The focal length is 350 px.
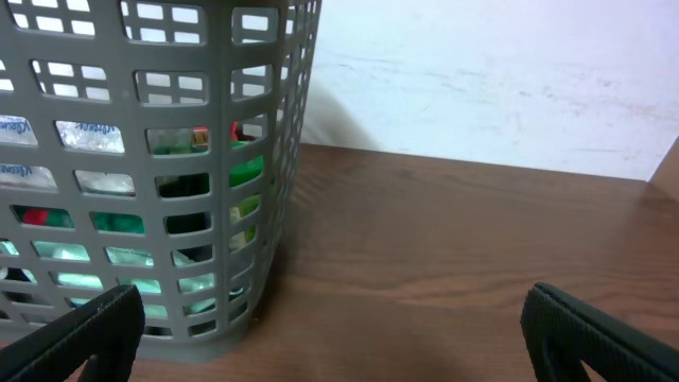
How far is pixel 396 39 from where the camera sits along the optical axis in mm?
533

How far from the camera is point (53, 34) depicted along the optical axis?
0.372 ft

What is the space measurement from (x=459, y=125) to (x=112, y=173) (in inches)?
21.83

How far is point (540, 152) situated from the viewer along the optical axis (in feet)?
2.012

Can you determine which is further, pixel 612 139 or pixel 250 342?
pixel 612 139

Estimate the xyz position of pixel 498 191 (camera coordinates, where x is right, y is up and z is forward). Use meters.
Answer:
(0.254, -0.003, 0.538)

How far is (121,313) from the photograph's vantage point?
3.30 inches

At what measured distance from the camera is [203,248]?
19.1cm

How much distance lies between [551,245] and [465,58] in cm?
30.6

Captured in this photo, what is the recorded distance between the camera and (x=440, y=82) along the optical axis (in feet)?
1.838

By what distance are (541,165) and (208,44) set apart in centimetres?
65.6

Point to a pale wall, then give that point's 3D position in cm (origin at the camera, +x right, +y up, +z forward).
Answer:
[477, 74], at (22.8, 18.4, 55.1)

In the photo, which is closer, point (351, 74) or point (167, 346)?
point (167, 346)

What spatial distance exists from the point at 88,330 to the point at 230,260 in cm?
12.5

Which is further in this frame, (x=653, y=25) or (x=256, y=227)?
(x=653, y=25)

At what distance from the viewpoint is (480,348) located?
288 millimetres

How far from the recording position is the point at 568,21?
50.8 centimetres

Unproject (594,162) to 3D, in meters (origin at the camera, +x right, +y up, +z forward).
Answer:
(0.468, 0.048, 0.618)
